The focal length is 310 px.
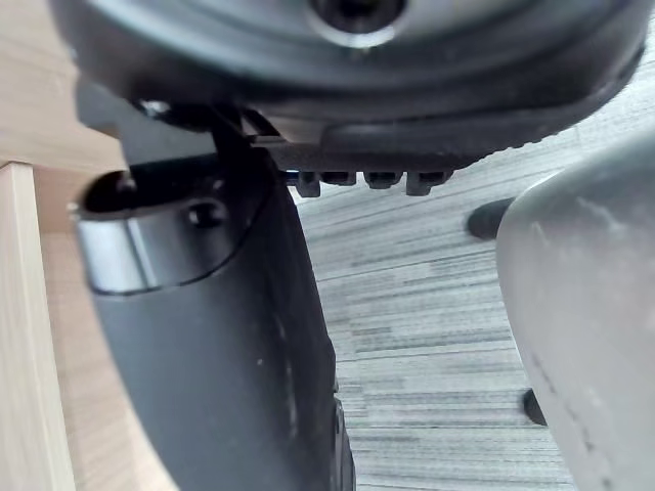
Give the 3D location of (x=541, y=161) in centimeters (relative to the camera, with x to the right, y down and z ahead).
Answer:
(35.0, -15.0, 51.8)

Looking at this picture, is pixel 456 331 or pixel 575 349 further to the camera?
pixel 456 331

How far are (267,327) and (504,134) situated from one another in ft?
0.194

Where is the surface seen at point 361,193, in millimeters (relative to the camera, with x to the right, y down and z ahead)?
(59, -118, 647)

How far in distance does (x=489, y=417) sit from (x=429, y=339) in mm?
170

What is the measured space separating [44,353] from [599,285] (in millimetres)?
392

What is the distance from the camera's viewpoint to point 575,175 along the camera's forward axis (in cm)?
11.6

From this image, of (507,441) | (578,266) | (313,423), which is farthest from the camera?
(507,441)

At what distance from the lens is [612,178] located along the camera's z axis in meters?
0.099

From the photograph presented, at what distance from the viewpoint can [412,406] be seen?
24.41 inches

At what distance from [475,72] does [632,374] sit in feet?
0.379

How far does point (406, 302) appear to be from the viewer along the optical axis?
2.027 ft

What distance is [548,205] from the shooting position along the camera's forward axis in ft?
0.408

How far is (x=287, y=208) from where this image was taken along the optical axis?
0.066 metres

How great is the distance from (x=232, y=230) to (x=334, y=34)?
32mm

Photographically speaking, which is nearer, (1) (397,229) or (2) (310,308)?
(2) (310,308)

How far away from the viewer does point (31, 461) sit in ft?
0.798

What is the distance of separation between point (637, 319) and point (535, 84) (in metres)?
0.091

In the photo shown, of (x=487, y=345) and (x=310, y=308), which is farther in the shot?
(x=487, y=345)

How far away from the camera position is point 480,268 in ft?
1.847

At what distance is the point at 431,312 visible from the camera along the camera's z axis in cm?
60.0

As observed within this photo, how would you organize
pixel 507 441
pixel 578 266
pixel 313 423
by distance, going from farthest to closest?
pixel 507 441, pixel 578 266, pixel 313 423

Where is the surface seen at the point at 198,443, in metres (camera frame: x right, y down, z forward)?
(-0.027, 0.039, 0.062)
